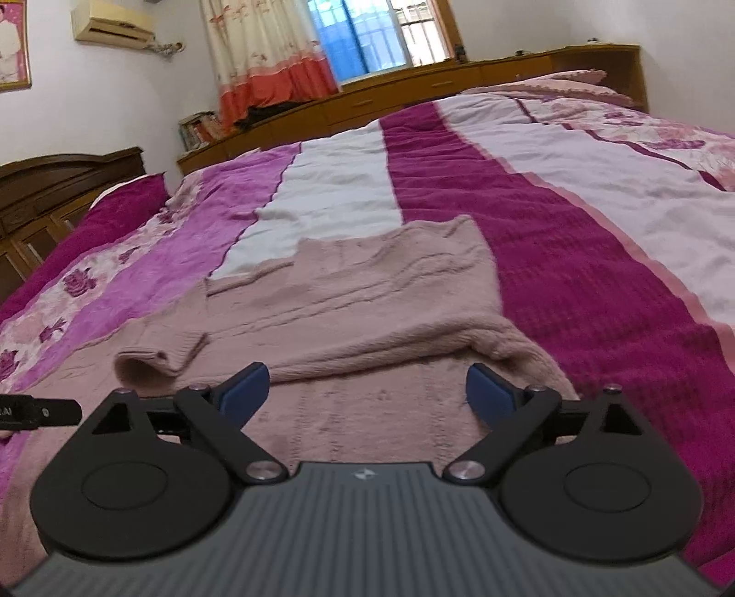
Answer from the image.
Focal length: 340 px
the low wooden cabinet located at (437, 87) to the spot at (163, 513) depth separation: 205.7 cm.
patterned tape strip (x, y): Not found.
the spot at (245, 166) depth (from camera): 115.6 cm.
